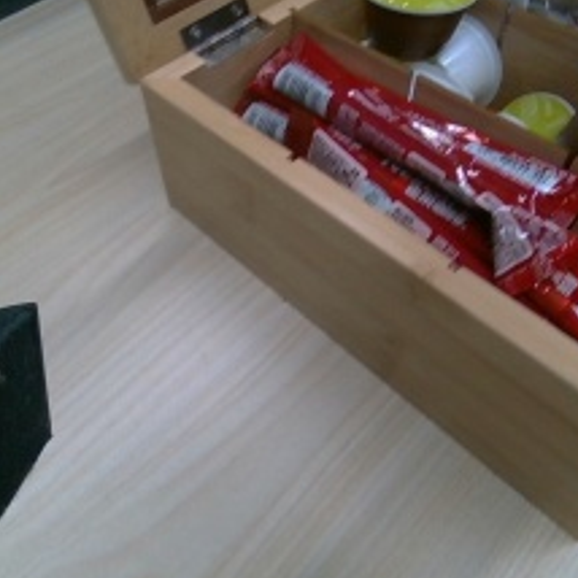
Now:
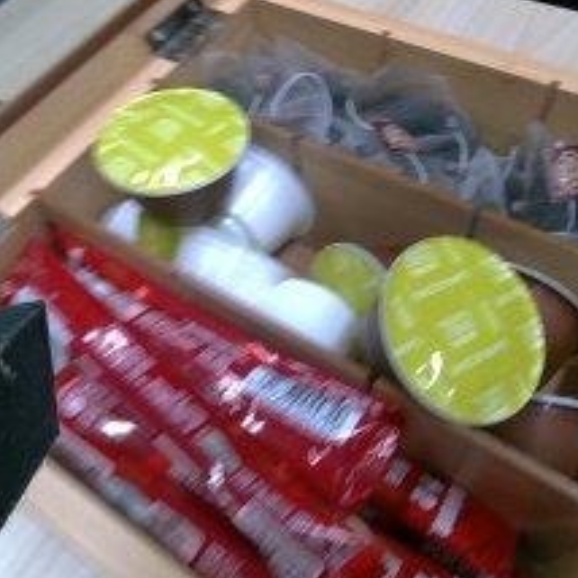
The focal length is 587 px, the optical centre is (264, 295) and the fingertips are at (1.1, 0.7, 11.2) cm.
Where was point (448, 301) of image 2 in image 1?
out of view
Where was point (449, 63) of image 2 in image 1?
out of view
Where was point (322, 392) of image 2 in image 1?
[527, 164]
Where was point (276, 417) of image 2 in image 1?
[492, 170]
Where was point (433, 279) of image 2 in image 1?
out of view
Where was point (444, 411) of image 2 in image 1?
out of view
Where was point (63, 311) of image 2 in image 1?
[324, 78]
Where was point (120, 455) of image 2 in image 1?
[372, 166]
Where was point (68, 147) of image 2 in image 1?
out of view
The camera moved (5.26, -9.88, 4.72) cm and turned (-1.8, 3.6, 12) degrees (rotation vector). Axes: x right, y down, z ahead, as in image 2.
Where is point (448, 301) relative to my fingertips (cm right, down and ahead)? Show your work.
Same point in image 1: out of view, so can't triangulate
Depth by eye: about 16.1 cm
Right of the camera = (x - centre x) * depth / focal length = (448 - 264) * 16.1 / 587 = 5.0 cm
Down from the camera = (y - centre y) * depth / focal length = (301 - 295) * 16.1 / 587 = 0.2 cm
Offset = (right, down, depth) - fingertips = (5.0, 0.2, 16.1) - (1.1, 0.7, 11.2) = (3.9, -0.5, 4.9) cm
Between the fingers? no
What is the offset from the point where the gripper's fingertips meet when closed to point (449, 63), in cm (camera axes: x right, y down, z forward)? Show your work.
Same point in image 1: out of view, so can't triangulate
Depth by eye: about 23.0 cm
Right of the camera = (x - centre x) * depth / focal length = (449 - 264) * 23.0 / 587 = 7.2 cm
Down from the camera = (y - centre y) * depth / focal length = (63 - 295) * 23.0 / 587 = -9.1 cm
Offset = (right, down, depth) - fingertips = (7.2, -9.1, 23.0) - (1.1, 0.7, 11.2) = (6.1, -9.8, 11.8) cm
Between the fingers? no
